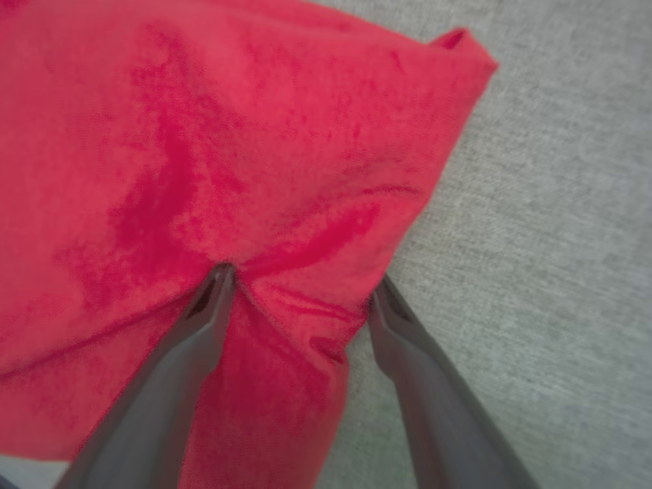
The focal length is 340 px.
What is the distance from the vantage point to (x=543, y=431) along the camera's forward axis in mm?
87

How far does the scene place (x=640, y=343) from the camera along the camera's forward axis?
89 millimetres

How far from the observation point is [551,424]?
0.09 m

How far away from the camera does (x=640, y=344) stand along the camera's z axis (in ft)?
0.29

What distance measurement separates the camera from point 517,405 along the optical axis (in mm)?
88

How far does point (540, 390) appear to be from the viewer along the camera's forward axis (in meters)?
0.09
